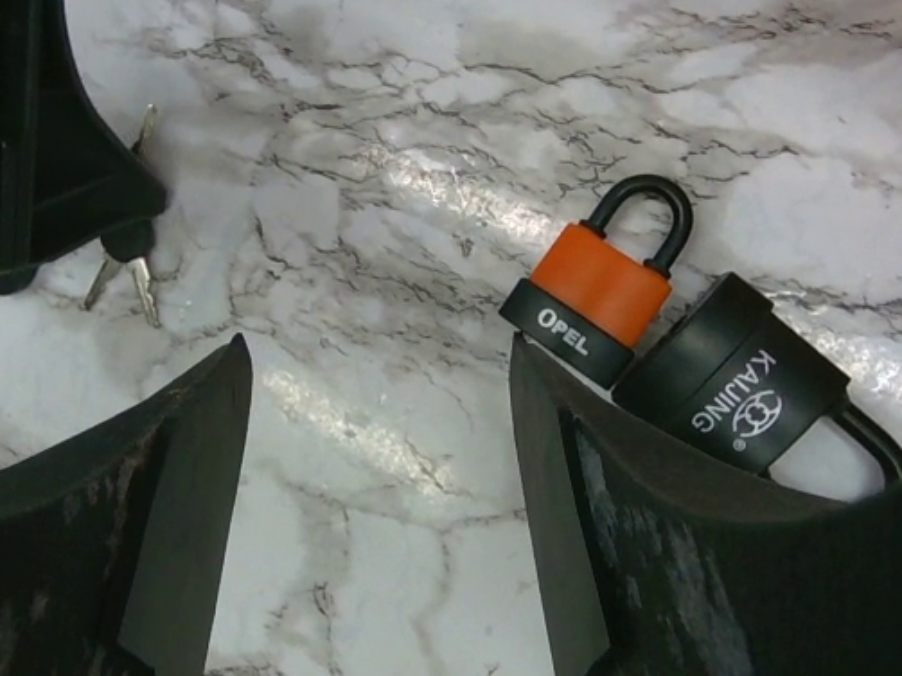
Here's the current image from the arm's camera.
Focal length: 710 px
Q1. Turn this photo 90° to the right: does the black round padlock marked KAUING at <735, 380> end up below or above the black base marked OPEL at <566, 333>?
(A) below
(B) above
A1. A

Q2. Which side edge of the image, right or left, would the black round padlock marked KAUING at <735, 380> reach if pushed sideways along the longest route out?
(A) left
(B) right
A2. A

